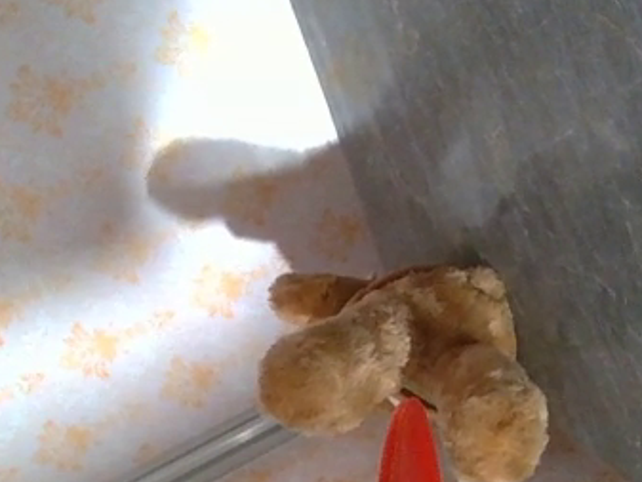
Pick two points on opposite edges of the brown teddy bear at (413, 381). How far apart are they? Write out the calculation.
Real size ≈ 15.0 cm
Edge pixels: (260, 381), (532, 381)
Apparent size = 532 − 260 = 272 px
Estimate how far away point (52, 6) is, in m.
0.581
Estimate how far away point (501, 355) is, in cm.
43.6
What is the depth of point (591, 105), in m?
0.324
